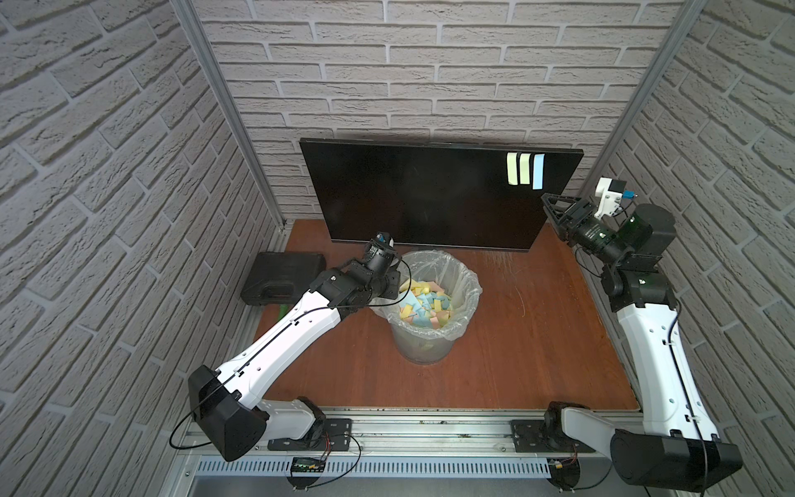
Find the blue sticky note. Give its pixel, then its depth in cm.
(538, 158), 64.7 cm
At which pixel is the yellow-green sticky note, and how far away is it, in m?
(524, 159), 0.651 m
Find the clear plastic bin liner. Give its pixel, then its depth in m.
(437, 299), 0.901 m
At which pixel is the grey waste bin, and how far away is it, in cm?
(424, 349), 77.1 cm
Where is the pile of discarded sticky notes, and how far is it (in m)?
(424, 303), 0.855 m
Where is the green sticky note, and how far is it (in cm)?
(511, 157), 64.7 cm
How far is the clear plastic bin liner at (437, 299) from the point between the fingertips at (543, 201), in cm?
41.2
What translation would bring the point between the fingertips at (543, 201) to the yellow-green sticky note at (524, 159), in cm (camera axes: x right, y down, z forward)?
-4.0, -9.1, 0.4
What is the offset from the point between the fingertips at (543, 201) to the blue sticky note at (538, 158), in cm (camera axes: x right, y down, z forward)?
-1.1, -9.2, 0.0
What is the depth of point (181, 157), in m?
0.716
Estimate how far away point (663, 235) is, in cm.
45.1
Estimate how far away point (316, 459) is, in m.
0.736
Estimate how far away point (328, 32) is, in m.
0.754
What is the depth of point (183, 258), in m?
0.726
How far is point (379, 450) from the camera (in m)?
0.740
